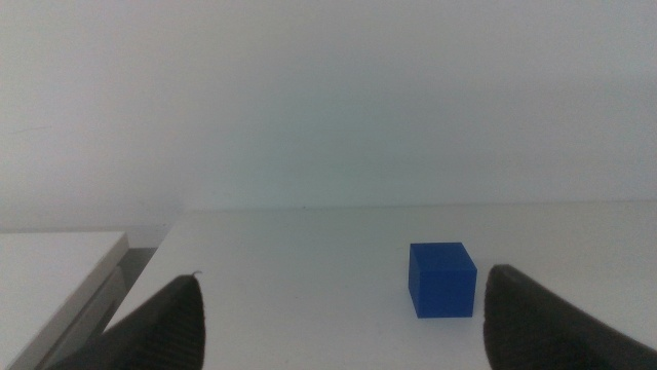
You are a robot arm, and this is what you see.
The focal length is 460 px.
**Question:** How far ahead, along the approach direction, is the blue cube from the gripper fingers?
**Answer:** 264 millimeters.

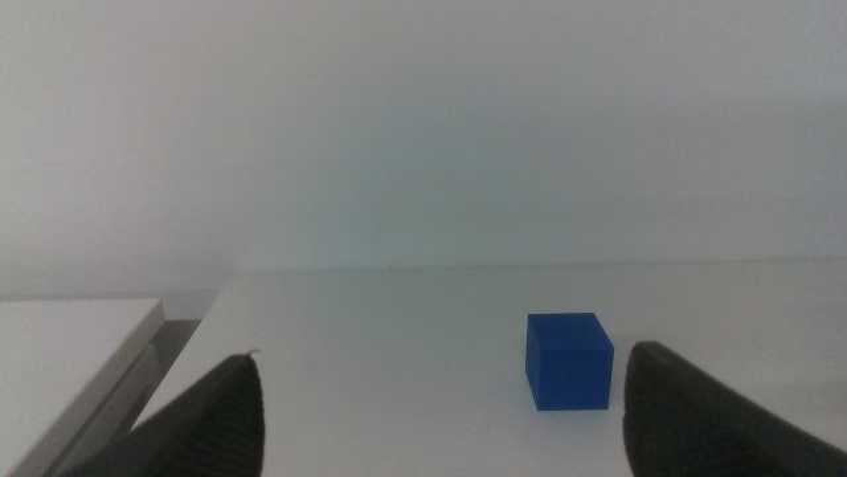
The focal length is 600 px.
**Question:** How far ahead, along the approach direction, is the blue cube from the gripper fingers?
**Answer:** 261 millimeters.

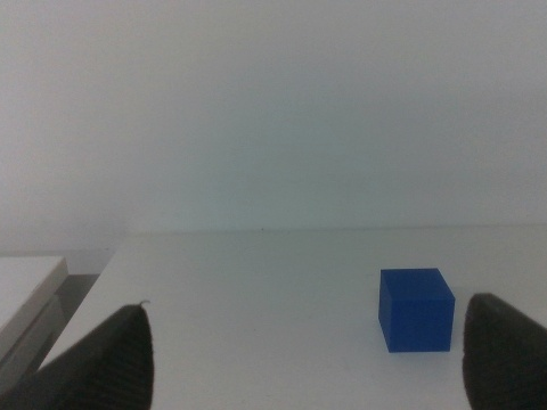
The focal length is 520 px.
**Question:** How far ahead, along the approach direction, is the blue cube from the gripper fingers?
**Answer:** 262 millimeters.

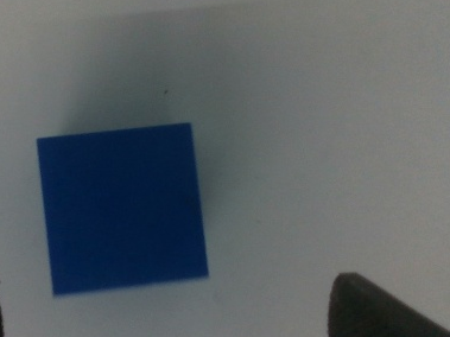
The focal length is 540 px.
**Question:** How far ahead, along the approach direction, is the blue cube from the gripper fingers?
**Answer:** 63 millimeters.

